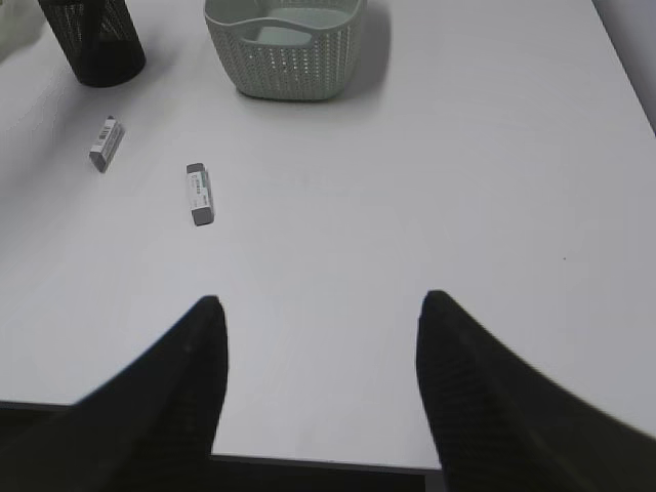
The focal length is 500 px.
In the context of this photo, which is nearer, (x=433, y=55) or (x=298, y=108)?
(x=298, y=108)

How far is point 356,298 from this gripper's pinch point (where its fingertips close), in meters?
0.251

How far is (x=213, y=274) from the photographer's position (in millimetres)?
388

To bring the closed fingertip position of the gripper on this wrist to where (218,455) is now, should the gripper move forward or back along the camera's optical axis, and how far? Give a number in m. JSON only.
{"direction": "forward", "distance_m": 0.188}

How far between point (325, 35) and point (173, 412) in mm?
404

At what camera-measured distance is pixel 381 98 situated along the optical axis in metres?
0.508

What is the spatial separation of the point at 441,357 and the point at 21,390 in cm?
33.9

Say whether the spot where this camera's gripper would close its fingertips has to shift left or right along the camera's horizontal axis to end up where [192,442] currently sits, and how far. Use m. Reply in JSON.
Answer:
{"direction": "left", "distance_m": 0.024}

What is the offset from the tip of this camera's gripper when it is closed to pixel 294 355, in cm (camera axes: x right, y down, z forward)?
(-2.3, 6.2, 22.4)

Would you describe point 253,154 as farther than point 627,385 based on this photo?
Yes

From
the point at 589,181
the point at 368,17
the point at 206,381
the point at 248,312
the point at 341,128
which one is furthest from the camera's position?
the point at 368,17

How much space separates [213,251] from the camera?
40.2 centimetres

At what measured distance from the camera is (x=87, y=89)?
535mm

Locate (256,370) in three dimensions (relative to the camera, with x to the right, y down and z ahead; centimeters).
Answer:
(-4.9, 9.7, 34.0)

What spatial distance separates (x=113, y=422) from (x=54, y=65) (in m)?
0.602

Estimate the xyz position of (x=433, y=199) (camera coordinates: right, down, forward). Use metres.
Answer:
(0.087, -0.024, 0.425)

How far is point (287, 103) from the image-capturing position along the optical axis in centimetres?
51.0

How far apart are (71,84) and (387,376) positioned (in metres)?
0.453

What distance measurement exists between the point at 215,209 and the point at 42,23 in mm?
394

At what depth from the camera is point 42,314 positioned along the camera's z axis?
1.225ft

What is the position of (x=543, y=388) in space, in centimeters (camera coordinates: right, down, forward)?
(3.3, 2.5, 7.9)

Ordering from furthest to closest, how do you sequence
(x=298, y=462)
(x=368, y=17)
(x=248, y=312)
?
(x=368, y=17) → (x=248, y=312) → (x=298, y=462)

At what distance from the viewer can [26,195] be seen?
0.446 meters

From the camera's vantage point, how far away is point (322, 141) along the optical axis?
474 mm

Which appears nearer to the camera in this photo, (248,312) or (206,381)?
(206,381)

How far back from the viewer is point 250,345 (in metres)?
0.351

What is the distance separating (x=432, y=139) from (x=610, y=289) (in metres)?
0.195
